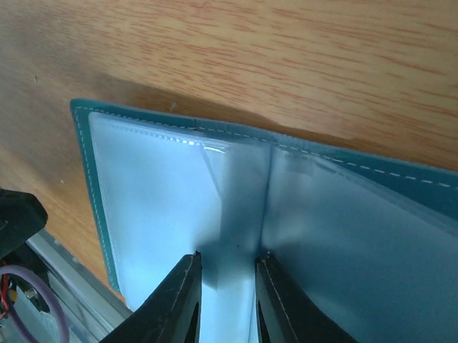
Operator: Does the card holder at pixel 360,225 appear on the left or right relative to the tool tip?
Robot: right
